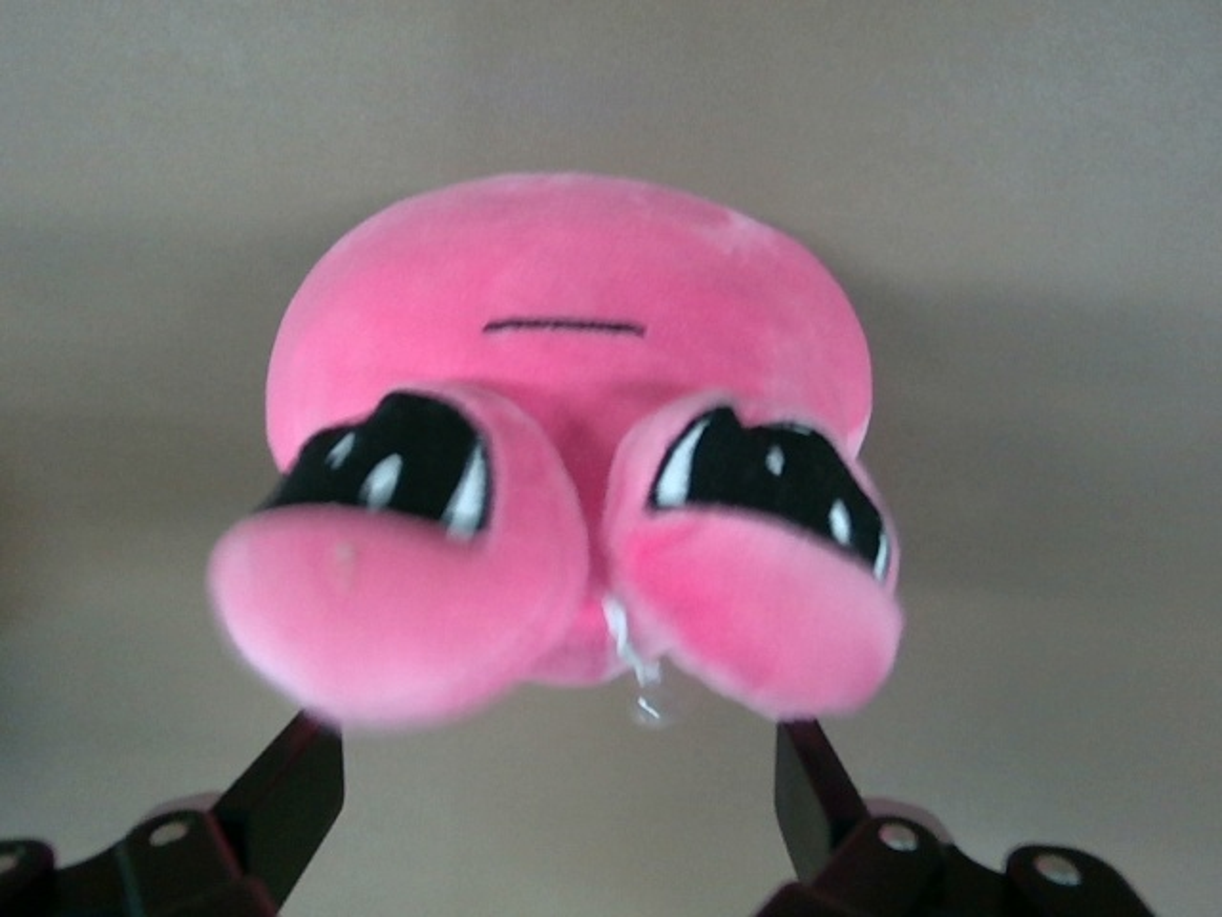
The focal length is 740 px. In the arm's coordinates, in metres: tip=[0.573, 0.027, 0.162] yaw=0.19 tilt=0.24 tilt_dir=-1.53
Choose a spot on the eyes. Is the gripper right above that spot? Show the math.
Eyes: at (411, 459)
Where the gripper would land: (575, 664)
Error right in the image ≈ -0.026 m
Error up in the image ≈ 0.066 m
Image right, in the arm's axes = (cos(yaw), sin(yaw)) = (cos(0.19), sin(0.19)) = (0.982, 0.189)
Image up, in the arm's axes = (-sin(yaw), cos(yaw)) = (-0.189, 0.982)
Move = error right × image right + error up × image up = -0.026 × (0.982, 0.189) + 0.066 × (-0.189, 0.982) = (-0.038, 0.060) m
Target = tip + move = (0.573, 0.027) + (-0.038, 0.060) = (0.535, 0.087) m
Distance to move = √((-0.038)² + 0.060²) = 0.071 m
Lined up (within 0.02 m)? 0.071 ≥ 0.02, so no
